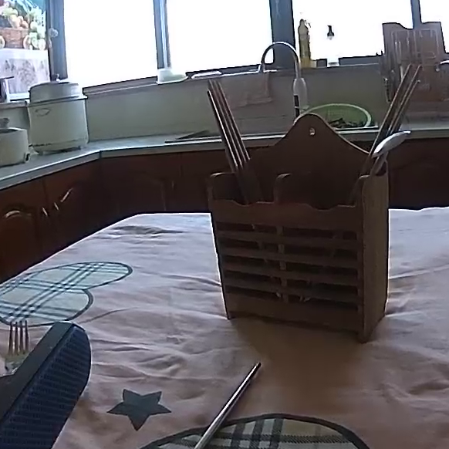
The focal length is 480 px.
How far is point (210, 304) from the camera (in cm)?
48.0
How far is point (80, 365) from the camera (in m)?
0.10
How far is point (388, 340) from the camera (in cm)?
38.1
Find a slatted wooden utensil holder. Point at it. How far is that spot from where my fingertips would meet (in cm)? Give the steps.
Where the fingertips would meet: at (288, 318), depth ≈ 12.9 cm
Slatted wooden utensil holder: at (306, 255), depth ≈ 39.6 cm
Forward = object depth - fingertip depth = 39.6 - 12.9 = 26.7 cm
Right of the fingertips ≈ 1.8 cm
Down from the fingertips ≈ 2.1 cm
Straight-line distance = √(forward² + right² + down²) = √(26.7² + 1.8² + 2.1²) = 26.8 cm
